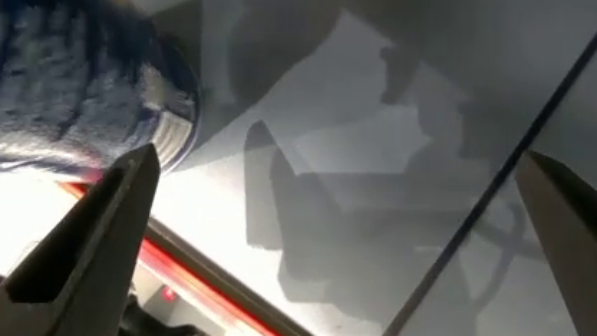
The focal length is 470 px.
**Question:** Estimate how far from the lens the point at 349,115 is. (Unit: cm)
**Answer:** approx. 20.5 cm

**Question:** farther from camera: the point at 524,109 or the point at 556,187?
**Answer:** the point at 524,109

**Question:** Distance from camera: which is greater, the point at 88,254 or the point at 548,147?
**Answer:** the point at 548,147

**Question:** dist the point at 349,115 to the point at 556,187, in cm?
**Answer:** approx. 11.2 cm

**Question:** Distance of the point at 190,290 from the lens, in cm?
**Answer:** approx. 21.1 cm

